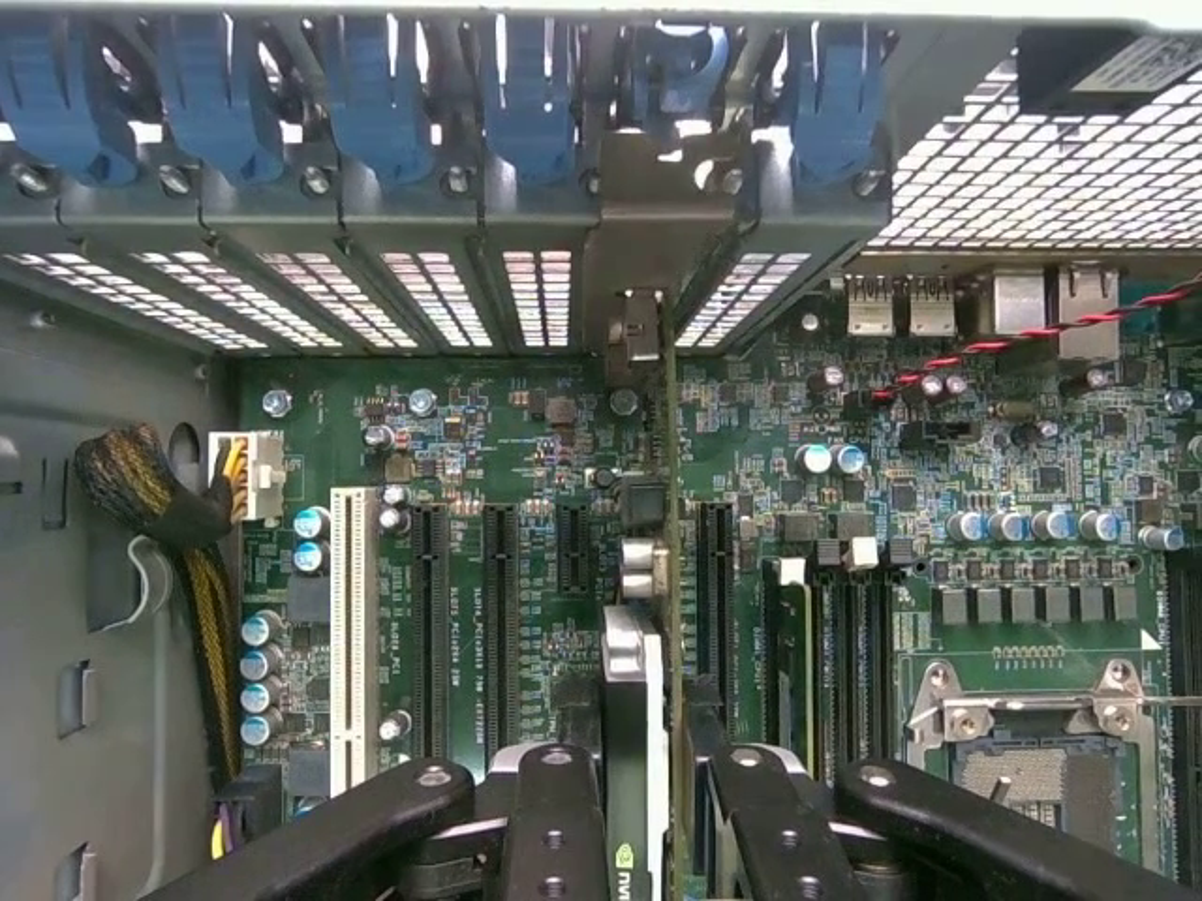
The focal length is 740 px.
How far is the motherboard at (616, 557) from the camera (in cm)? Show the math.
Real span ≈ 27.7 cm
Opposite edges: (243, 531), (1168, 596)
Apparent span = √((1168 - 243)² + (596 - 531)²) = 927 px
Distance from the camera = focal length · real span / apparent span = 740 · 27.7 / 927 = 22.1 cm
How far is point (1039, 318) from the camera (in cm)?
19.6
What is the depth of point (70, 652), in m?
0.151
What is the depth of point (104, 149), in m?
0.097
